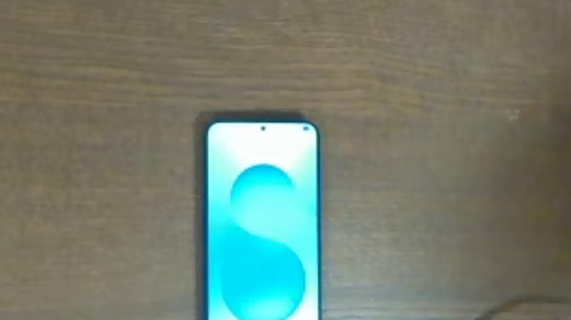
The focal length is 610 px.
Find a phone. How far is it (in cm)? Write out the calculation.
Location: (259, 153)
Endpoints: (205, 245), (320, 245)
Size in pixels = 320 - 205 = 115 px
Real size ≈ 7.5 cm
Depth = focal length × real size / size in pixels = 610 × 7.5 / 115 = 39.8 cm
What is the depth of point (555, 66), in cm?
45.1
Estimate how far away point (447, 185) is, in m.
0.43
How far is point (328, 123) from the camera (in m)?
0.41
